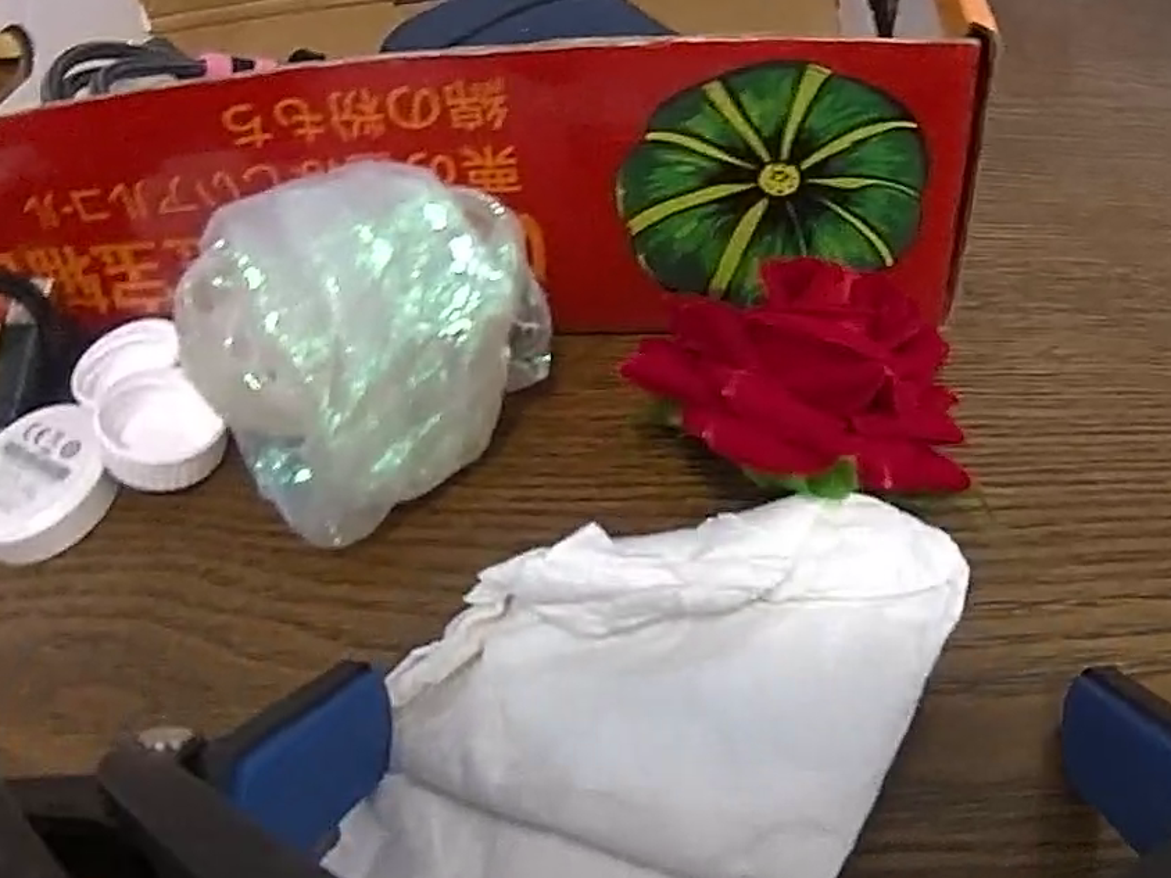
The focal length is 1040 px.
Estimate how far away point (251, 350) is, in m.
0.154
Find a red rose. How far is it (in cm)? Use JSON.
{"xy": [809, 382], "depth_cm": 16.9}
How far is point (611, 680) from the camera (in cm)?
13.1
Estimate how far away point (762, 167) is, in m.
0.191
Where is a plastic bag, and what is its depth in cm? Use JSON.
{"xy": [362, 314], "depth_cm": 15.7}
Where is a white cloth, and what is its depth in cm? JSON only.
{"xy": [647, 739], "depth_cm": 12.7}
